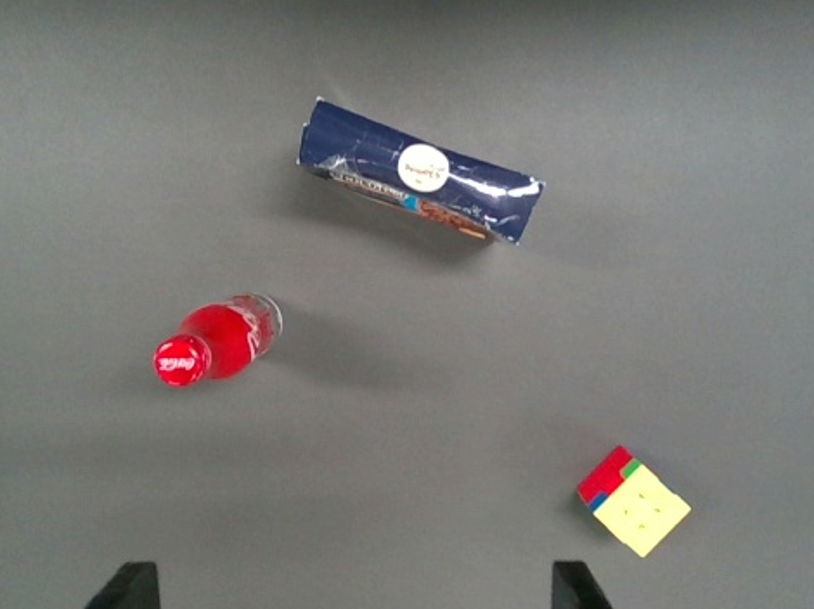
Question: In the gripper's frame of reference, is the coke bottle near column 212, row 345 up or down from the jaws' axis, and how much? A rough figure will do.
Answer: Up 2 cm

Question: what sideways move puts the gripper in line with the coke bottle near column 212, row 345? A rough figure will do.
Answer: Left 10 cm

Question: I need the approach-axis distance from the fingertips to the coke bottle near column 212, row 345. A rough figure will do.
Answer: 26 cm

